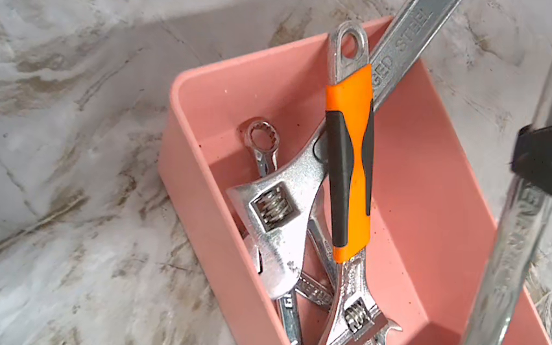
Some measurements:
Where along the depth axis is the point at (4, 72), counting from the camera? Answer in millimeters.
235
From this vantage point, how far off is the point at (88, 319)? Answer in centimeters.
22.3
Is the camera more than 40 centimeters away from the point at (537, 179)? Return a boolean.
False
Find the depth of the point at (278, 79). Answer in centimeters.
24.1
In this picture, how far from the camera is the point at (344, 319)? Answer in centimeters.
25.2
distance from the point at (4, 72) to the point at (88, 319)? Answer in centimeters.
12.4
